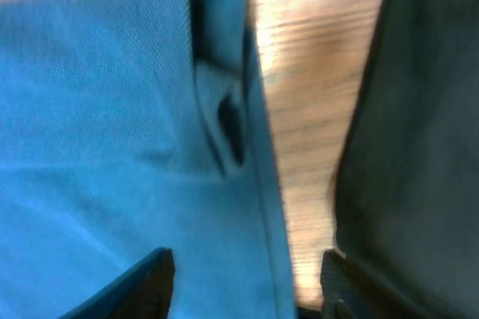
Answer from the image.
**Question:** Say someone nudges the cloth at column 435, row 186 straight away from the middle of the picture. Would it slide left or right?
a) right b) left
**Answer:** a)

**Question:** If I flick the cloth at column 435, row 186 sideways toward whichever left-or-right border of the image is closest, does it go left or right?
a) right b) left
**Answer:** a)

